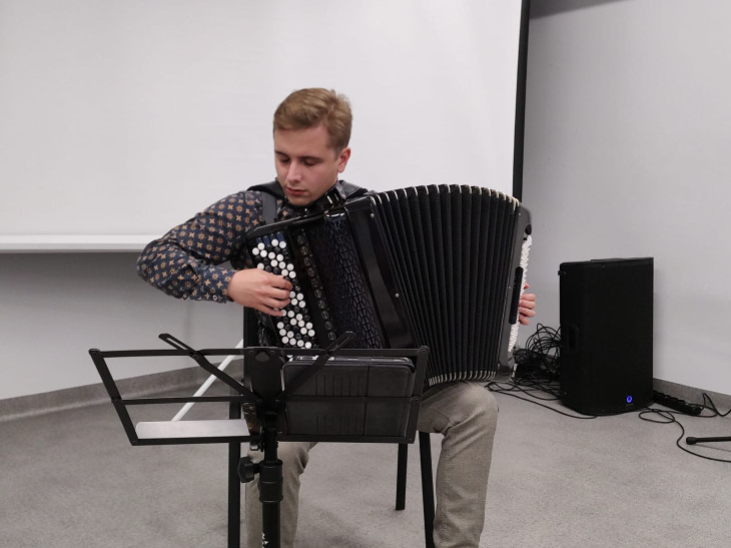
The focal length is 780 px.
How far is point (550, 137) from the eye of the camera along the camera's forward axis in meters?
3.80

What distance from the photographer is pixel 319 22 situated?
3015 millimetres

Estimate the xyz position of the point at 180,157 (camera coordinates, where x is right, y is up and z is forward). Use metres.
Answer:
(-0.67, 0.42, 2.84)

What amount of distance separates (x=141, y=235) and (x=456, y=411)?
5.22 feet

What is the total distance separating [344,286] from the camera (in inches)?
53.1

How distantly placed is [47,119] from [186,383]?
1298 millimetres

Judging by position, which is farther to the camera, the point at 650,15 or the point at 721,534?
the point at 650,15

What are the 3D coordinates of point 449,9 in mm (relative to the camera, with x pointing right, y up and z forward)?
(348, 1099, 3237)

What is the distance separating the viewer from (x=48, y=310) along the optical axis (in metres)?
3.02

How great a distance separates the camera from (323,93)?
1.53m

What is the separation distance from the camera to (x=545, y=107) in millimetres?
3816

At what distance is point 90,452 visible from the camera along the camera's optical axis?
260cm

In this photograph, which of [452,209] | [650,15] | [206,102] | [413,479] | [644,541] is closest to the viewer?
[452,209]

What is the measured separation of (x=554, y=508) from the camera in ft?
7.17

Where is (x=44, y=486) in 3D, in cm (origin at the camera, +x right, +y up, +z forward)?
(-94, -62, 231)

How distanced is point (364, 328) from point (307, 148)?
37cm

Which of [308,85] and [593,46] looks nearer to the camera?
[308,85]

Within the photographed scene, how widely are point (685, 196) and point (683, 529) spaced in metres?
1.65

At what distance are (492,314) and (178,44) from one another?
5.87ft

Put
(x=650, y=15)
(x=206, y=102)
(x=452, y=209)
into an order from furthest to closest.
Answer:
1. (x=650, y=15)
2. (x=206, y=102)
3. (x=452, y=209)

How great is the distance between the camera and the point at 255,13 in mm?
2904

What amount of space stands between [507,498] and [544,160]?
205 cm

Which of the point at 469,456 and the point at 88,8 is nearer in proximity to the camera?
the point at 469,456
